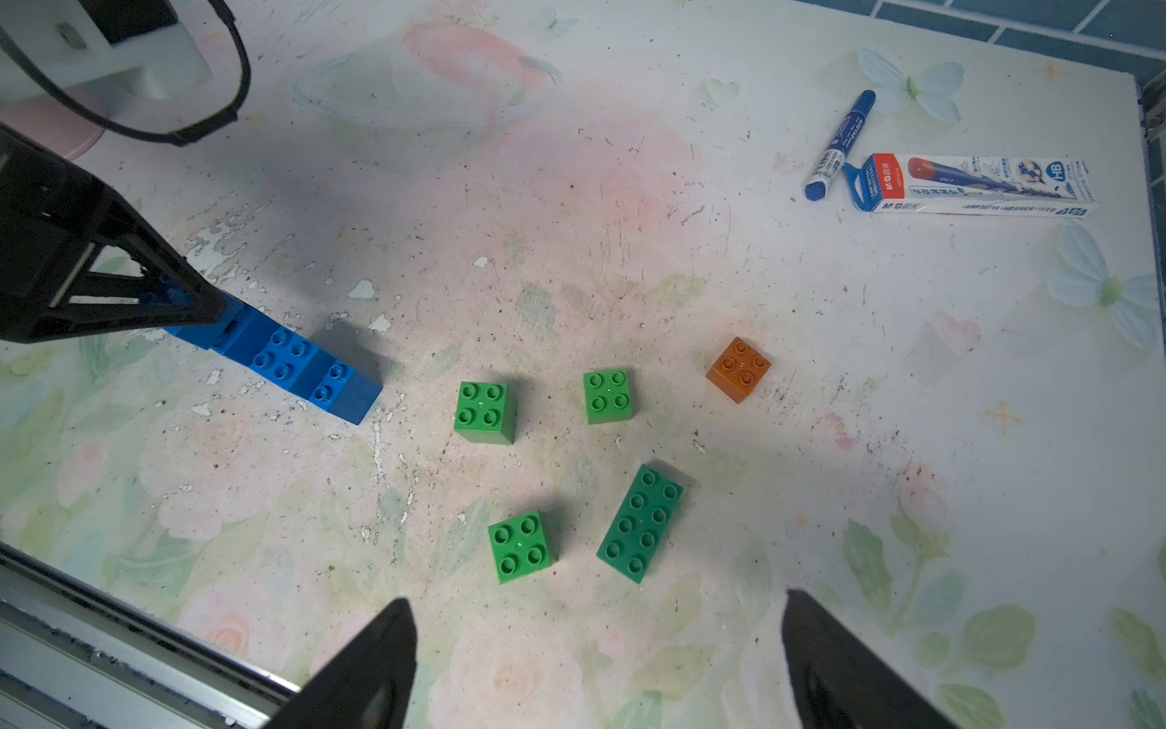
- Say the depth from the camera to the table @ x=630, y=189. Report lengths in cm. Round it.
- From the lens, the table @ x=630, y=189 is about 37 centimetres away.
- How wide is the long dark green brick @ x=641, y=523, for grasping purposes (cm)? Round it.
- From the image, the width of the long dark green brick @ x=641, y=523 is estimated at 3 centimetres.
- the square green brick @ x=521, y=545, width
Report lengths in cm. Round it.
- The true width of the square green brick @ x=521, y=545 is 3 centimetres.
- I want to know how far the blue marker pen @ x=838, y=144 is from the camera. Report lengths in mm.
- The distance from the camera to the blue marker pen @ x=838, y=144 is 353 millimetres.
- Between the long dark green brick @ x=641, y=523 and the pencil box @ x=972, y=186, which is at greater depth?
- Between the long dark green brick @ x=641, y=523 and the pencil box @ x=972, y=186, the greater distance from the camera belongs to the pencil box.
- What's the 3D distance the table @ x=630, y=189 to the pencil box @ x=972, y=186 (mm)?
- The straight-line distance between the table @ x=630, y=189 and the pencil box @ x=972, y=186 is 288 millimetres.
